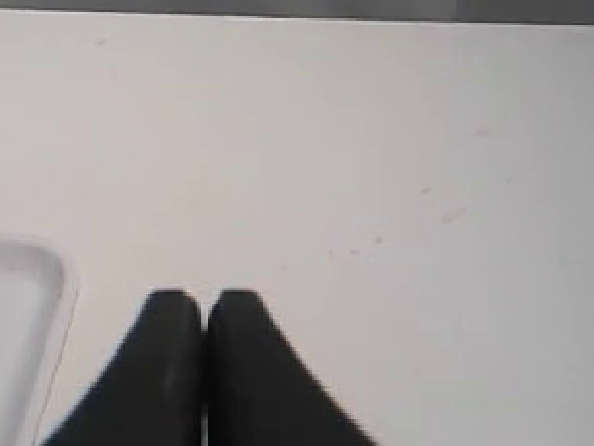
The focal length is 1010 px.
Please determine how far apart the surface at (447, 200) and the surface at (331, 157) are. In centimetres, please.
6.5cm.

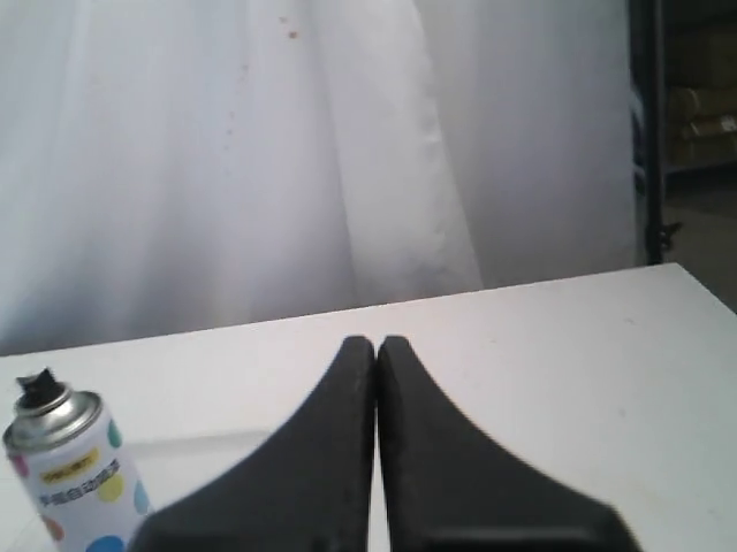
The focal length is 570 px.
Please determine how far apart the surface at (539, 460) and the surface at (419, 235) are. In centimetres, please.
41.1cm.

